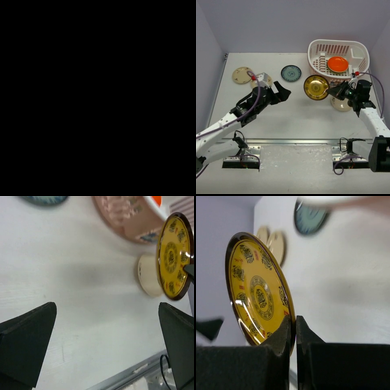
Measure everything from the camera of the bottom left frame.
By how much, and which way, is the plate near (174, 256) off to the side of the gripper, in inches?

4.7 in to the right

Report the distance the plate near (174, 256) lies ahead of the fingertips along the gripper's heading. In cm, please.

16.4 cm

